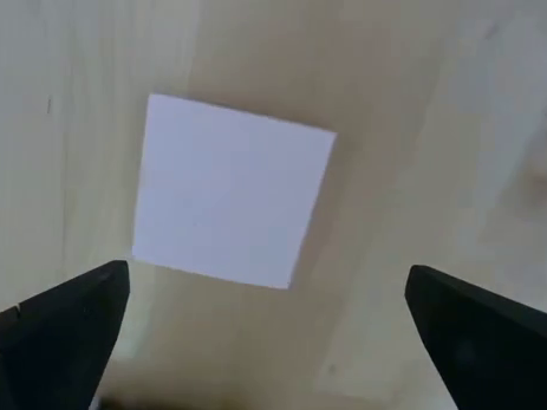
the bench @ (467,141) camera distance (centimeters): 16
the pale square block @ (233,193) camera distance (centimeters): 17
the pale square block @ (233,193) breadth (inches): 3
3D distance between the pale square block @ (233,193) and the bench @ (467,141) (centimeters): 10
